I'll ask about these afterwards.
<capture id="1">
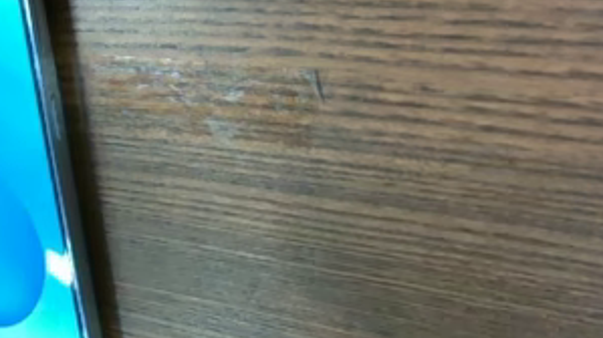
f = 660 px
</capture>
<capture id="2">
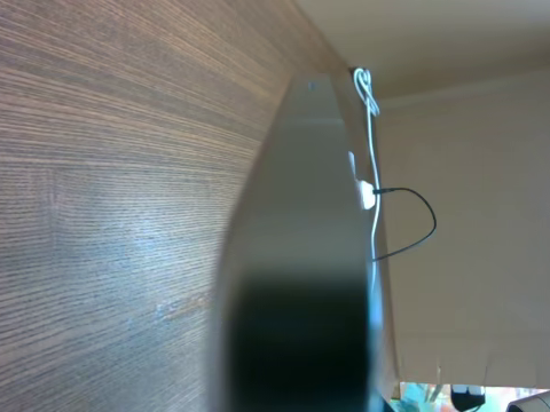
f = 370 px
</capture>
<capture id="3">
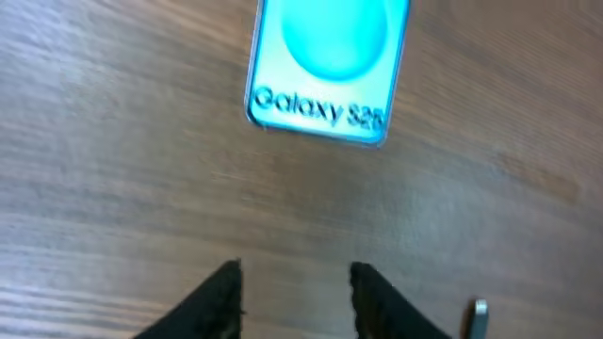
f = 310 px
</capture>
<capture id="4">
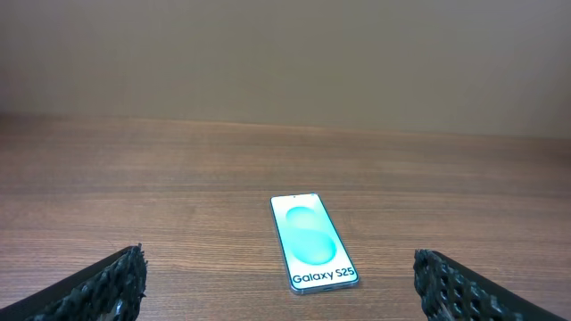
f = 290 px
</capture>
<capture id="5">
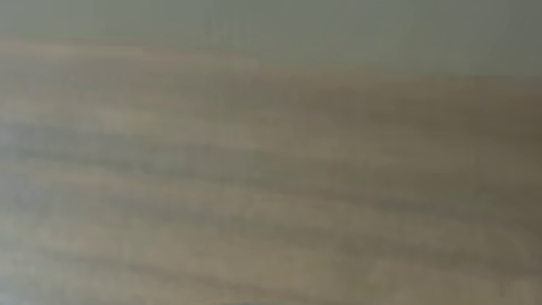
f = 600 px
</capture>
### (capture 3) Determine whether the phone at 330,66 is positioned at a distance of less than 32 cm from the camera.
yes

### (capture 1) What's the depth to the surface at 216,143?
approximately 14.5 cm

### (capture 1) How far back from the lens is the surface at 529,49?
approximately 12.4 cm

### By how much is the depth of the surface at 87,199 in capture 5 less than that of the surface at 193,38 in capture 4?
11.9 cm

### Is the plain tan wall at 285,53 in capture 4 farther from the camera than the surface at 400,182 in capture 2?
no

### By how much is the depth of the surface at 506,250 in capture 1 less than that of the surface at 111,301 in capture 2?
9.6 cm

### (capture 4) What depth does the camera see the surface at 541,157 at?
approximately 57.1 cm

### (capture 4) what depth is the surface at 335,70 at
approximately 56.7 cm

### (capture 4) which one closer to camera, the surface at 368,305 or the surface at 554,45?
the surface at 368,305

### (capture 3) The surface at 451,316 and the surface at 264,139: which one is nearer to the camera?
the surface at 264,139

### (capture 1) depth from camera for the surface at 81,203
approximately 16.1 cm

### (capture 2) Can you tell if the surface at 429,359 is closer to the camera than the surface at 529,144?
no

